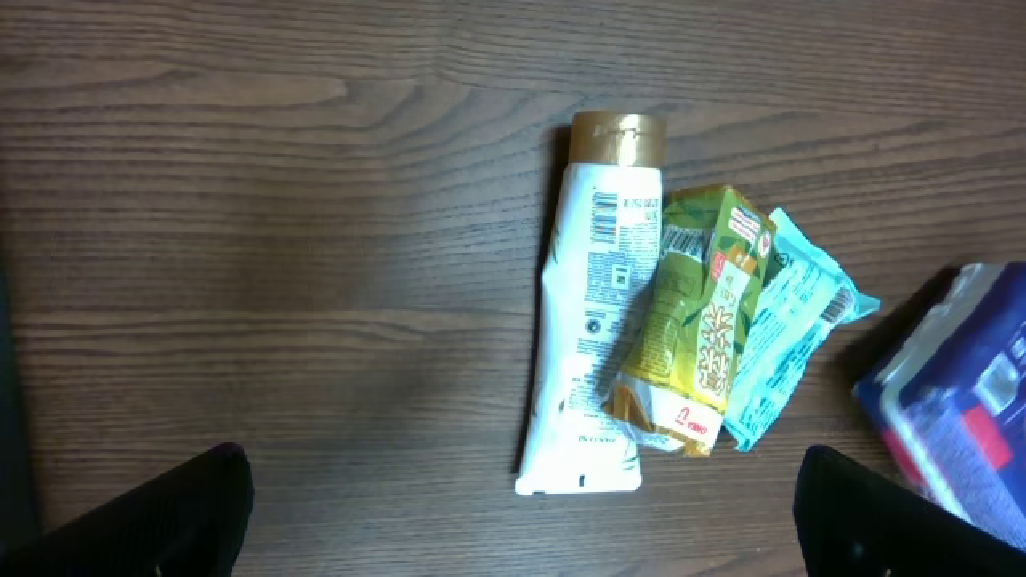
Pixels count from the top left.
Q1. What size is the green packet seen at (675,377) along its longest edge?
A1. Approx. 13.4 cm

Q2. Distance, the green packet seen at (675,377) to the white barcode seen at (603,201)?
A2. Approx. 9.1 cm

